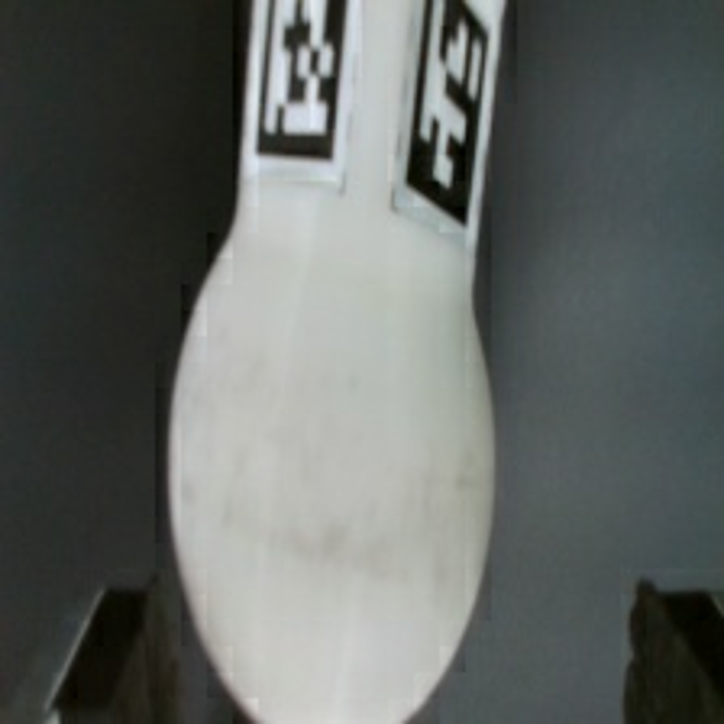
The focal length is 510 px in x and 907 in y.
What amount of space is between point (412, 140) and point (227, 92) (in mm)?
57

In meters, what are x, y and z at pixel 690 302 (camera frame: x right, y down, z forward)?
(0.087, -0.008, 0.139)

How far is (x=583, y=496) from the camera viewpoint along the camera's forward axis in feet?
0.462

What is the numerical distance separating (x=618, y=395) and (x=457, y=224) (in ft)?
0.246

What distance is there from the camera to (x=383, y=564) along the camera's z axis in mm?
74

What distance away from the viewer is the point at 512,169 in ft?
0.424

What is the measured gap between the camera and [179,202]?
121 millimetres

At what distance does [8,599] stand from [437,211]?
0.387 feet

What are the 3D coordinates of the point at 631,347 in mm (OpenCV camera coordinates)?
(71, -1, 138)

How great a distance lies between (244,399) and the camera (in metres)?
0.075

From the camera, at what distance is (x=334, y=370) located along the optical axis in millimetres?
73

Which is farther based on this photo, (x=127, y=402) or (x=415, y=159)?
(x=127, y=402)

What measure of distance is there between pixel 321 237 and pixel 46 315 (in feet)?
0.264

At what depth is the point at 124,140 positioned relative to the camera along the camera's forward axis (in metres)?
0.118

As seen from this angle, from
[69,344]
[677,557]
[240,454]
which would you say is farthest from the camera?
[677,557]

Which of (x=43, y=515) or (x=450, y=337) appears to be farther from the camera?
(x=43, y=515)

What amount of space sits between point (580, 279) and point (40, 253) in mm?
133

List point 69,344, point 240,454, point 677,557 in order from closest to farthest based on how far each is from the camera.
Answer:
point 240,454
point 69,344
point 677,557

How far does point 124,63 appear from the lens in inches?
4.58

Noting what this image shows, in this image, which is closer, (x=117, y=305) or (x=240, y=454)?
(x=240, y=454)

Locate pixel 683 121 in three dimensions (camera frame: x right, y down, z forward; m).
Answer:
(0.082, -0.034, 0.133)

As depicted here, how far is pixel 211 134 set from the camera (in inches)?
4.72
